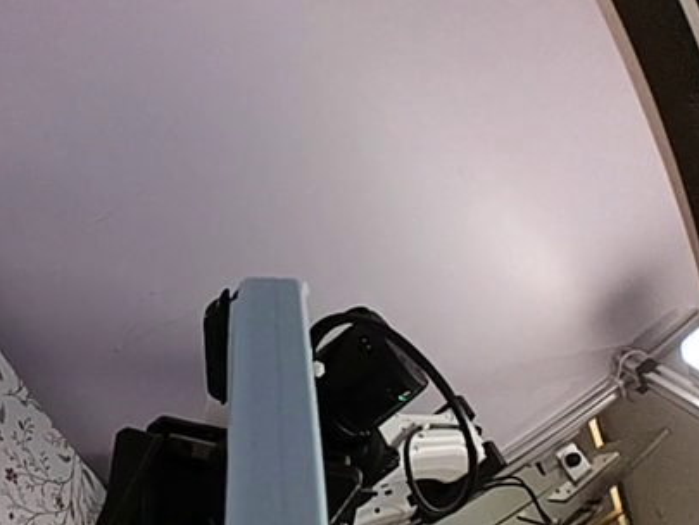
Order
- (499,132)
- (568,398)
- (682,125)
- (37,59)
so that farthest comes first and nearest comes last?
(682,125)
(568,398)
(499,132)
(37,59)

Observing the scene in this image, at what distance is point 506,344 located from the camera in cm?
81.4

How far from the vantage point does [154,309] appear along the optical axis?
2.242 ft

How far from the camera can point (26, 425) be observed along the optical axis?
0.571 meters

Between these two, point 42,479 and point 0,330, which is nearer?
point 42,479

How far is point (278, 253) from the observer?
0.708 m

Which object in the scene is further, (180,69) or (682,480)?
(682,480)

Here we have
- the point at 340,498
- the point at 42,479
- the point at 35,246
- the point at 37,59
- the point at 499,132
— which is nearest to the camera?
the point at 340,498

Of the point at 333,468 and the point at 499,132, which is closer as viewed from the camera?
the point at 333,468

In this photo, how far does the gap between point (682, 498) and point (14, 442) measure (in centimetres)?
453.3

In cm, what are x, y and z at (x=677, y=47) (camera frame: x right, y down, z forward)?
(143.4, -89.7, 216.2)

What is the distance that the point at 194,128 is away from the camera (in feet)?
2.146

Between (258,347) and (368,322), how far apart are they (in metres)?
0.255

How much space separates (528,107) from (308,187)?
321 mm

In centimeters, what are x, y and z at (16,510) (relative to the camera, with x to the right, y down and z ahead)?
(-31.0, 24.1, 46.2)

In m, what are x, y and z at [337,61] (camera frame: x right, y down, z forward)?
(-0.011, -0.241, 0.680)

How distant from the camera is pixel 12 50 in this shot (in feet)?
1.904

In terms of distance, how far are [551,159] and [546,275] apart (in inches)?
6.34

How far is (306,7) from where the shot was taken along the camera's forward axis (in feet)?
2.158

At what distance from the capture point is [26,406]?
0.590 metres

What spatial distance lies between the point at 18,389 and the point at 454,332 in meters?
0.561

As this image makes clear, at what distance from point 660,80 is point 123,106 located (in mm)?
2506

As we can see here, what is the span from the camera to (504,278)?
0.792m
